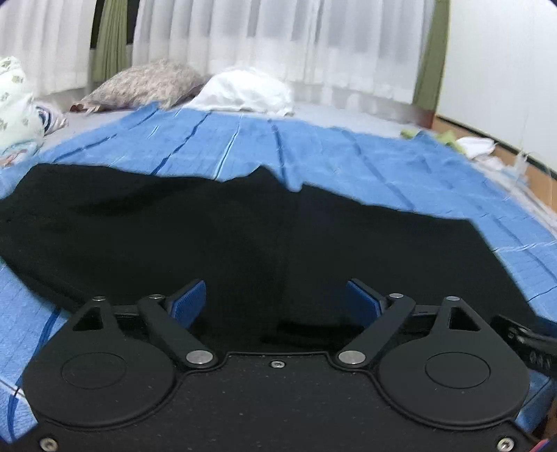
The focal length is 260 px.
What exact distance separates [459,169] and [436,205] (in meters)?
0.37

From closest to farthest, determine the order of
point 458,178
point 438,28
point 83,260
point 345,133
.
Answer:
1. point 83,260
2. point 458,178
3. point 345,133
4. point 438,28

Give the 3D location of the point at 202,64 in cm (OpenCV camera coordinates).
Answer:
(-48.2, -98.4, 140.6)

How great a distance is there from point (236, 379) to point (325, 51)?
5.761 ft

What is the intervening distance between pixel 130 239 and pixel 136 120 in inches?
24.82

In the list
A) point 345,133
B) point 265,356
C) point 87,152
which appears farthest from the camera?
point 345,133

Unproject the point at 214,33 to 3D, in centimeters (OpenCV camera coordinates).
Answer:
(-39.6, -116.4, 129.4)

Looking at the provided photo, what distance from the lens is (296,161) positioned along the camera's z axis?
469mm

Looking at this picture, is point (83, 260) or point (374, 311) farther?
point (83, 260)

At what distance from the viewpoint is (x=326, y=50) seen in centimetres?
138.2

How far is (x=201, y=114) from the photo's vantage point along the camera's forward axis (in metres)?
0.72

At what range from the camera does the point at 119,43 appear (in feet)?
3.83

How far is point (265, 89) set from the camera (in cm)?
103.9

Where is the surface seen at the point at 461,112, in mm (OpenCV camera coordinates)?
(1070, -617, 1146)

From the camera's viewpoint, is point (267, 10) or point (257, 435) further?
point (267, 10)

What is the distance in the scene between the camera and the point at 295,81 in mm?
1514

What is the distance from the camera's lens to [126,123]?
0.61 meters

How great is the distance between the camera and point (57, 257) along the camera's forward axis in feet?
0.53

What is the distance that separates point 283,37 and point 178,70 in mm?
687

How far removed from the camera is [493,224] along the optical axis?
35.9 cm

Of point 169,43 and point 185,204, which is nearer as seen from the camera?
point 185,204

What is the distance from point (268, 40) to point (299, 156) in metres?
1.30

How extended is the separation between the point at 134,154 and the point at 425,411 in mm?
520
